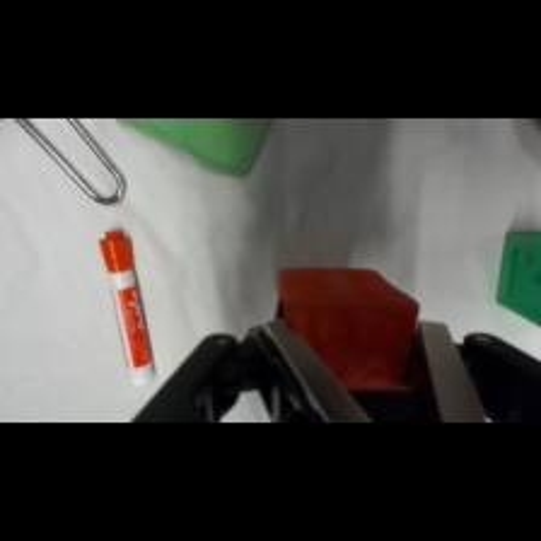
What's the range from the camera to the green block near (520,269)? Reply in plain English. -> It's about 20.3 centimetres away.
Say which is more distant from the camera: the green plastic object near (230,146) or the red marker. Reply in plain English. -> That would be the red marker.
